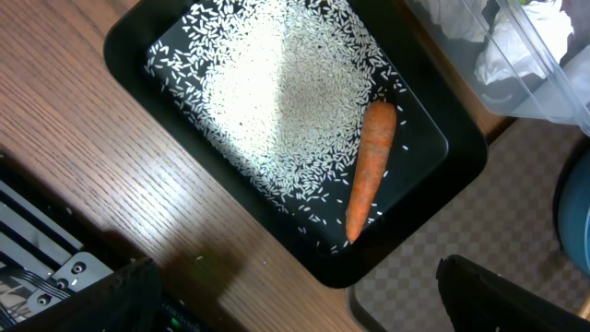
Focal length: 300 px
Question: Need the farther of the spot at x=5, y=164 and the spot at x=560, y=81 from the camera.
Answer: the spot at x=5, y=164

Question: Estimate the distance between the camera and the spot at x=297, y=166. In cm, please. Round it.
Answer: around 27 cm

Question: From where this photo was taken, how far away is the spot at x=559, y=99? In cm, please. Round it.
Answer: around 20 cm

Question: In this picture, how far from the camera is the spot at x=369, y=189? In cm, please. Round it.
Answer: around 27 cm

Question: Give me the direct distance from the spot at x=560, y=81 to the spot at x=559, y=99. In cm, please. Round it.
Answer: around 2 cm

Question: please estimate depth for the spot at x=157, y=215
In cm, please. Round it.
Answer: around 27 cm

